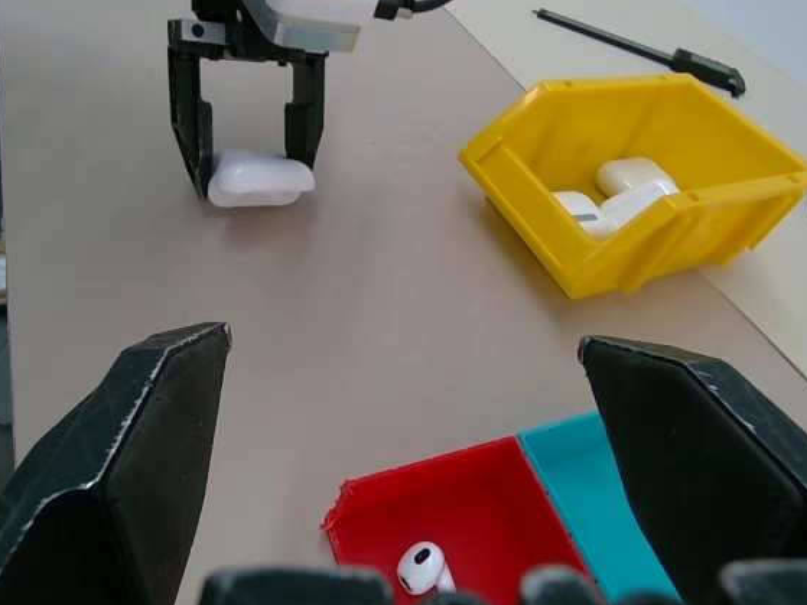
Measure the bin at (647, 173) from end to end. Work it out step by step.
True size ~ 15.7 cm
Edge pixels: (571, 80), (720, 263)
Size in pixels = sqrt((720 - 571)**2 + (263 - 80)**2) = 236 px
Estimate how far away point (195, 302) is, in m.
0.279
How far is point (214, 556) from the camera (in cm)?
20.3
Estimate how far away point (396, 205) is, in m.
0.360
